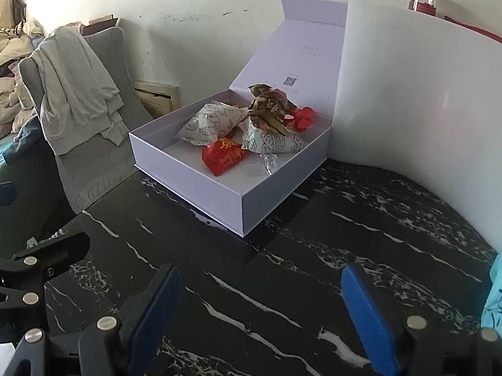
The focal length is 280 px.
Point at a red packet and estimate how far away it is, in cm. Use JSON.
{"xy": [224, 157], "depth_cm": 38.4}
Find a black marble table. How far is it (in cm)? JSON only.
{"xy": [286, 309], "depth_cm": 23.5}
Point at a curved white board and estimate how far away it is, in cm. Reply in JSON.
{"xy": [442, 121], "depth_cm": 29.9}
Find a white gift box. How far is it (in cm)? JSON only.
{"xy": [192, 170], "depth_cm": 29.6}
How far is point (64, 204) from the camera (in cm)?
81.8
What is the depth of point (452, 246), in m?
0.286
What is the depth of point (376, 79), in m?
0.319
